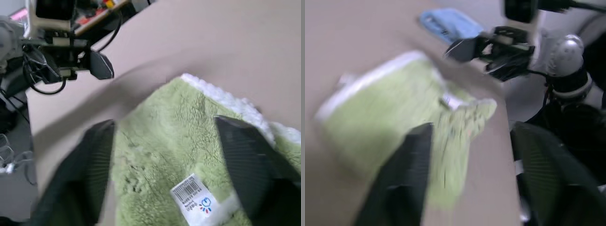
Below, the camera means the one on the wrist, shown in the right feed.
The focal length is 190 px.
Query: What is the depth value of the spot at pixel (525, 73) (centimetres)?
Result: 24.3 cm
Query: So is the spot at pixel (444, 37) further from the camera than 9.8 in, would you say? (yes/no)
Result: yes
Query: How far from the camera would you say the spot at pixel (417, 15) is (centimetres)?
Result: 46.7 cm
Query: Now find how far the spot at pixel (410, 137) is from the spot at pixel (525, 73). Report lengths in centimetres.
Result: 20.6 cm
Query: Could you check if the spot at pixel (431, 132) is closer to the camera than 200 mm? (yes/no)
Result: yes
